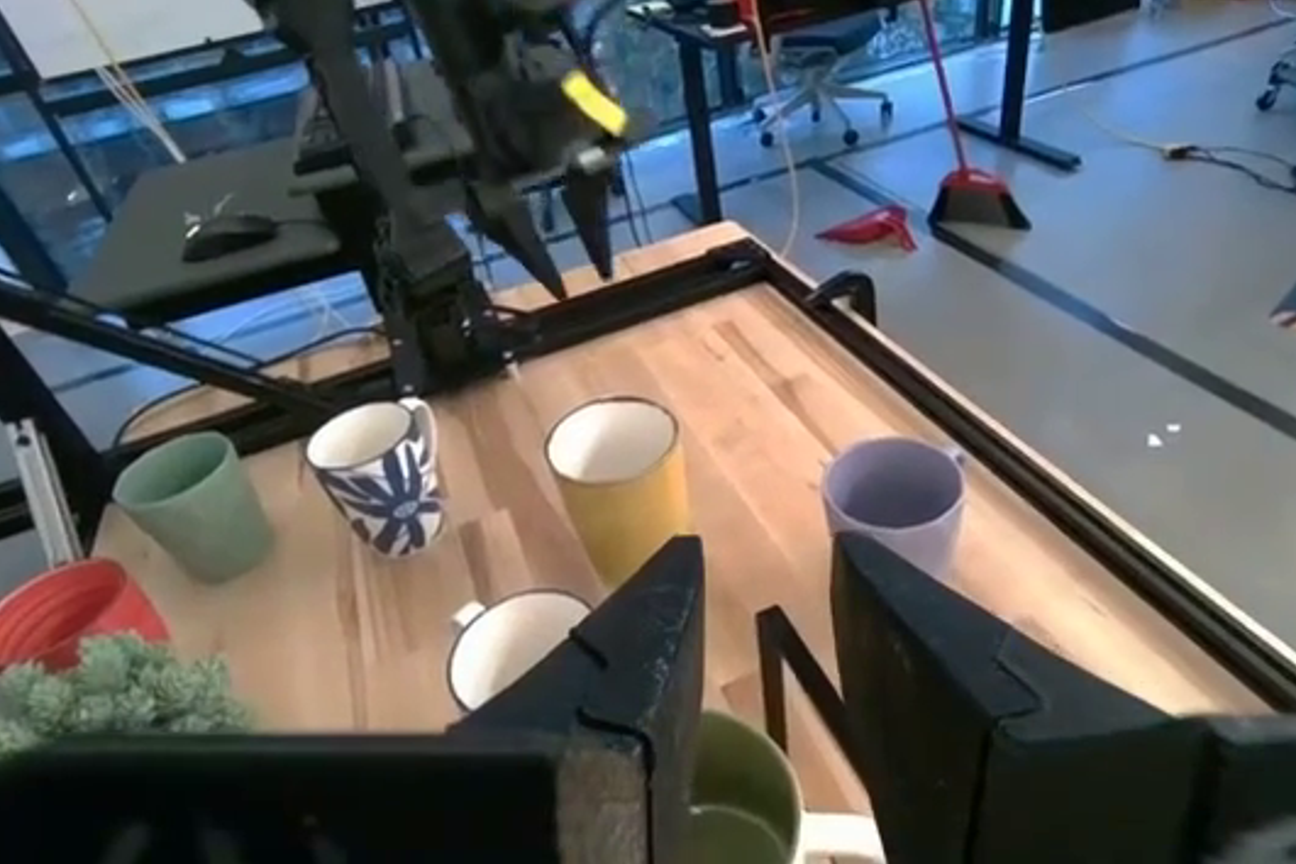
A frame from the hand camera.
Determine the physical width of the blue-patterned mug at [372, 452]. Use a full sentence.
The blue-patterned mug at [372, 452] has a width of 3.3in.

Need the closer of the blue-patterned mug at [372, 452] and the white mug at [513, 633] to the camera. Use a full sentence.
Of the blue-patterned mug at [372, 452] and the white mug at [513, 633], the shallower in depth is the white mug.

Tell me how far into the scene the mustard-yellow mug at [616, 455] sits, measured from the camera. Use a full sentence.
Looking through the camera, the mustard-yellow mug at [616, 455] is about 22.4in away.

